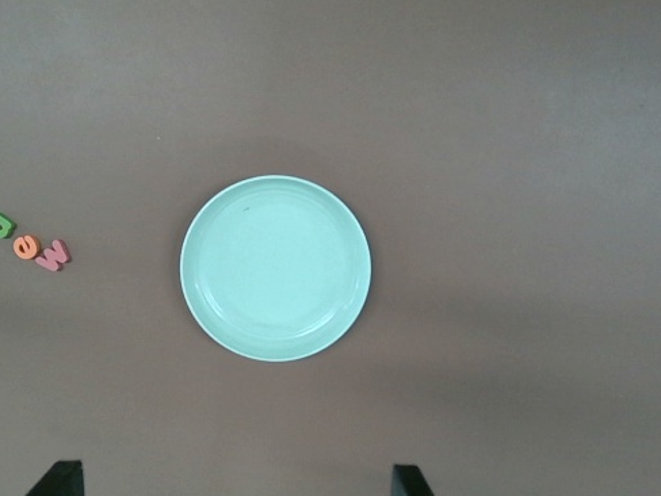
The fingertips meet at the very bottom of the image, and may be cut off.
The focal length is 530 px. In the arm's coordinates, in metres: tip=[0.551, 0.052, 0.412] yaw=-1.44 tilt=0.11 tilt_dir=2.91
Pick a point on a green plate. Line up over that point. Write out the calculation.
Green plate: pixel (274, 269)
Going straight down, the gripper lands at: (277, 258)
Gap right in the image ≈ -0.003 m
Gap up in the image ≈ -0.011 m
Image right, in the arm's axes = (cos(yaw), sin(yaw)) = (cos(-1.44), sin(-1.44)) = (0.130, -0.991)
Image up, in the arm's axes = (-sin(yaw), cos(yaw)) = (0.991, 0.130)
Move = gap right · image right + gap up · image up = -0.003 · (0.130, -0.991) + (-0.011) · (0.991, 0.130) = (-0.011, 0.002) m
Target = tip + move = (0.551, 0.052) + (-0.011, 0.002) = (0.540, 0.054) m
Distance to move = √((-0.011)² + 0.002²) = 0.011 m
Already lined up (within 0.02 m)? 0.011 < 0.02, so yes
